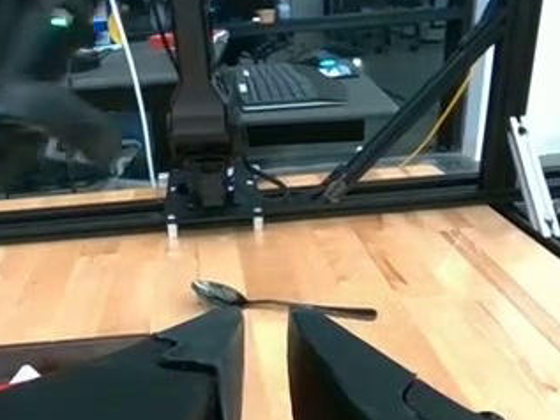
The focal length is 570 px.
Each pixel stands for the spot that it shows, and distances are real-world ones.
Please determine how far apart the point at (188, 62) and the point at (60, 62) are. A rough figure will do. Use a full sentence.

Between the point at (188, 62) and the point at (60, 62), the distance is 13 inches.

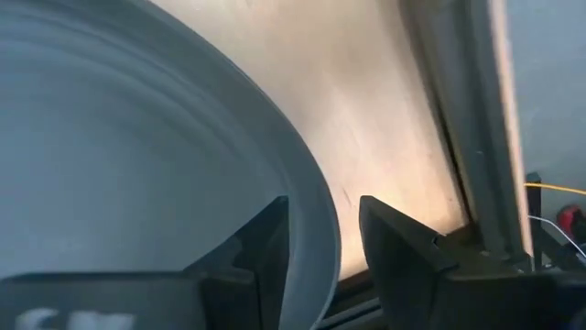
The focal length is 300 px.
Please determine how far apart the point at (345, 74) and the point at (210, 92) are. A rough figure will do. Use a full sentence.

Between the point at (345, 74) and the point at (210, 92), the distance is 2 inches.

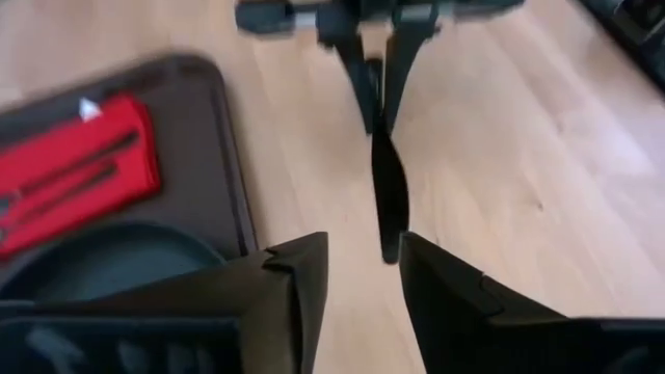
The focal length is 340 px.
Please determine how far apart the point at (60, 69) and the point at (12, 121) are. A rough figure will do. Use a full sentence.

Between the point at (60, 69) and the point at (12, 121), the distance is 3 inches.

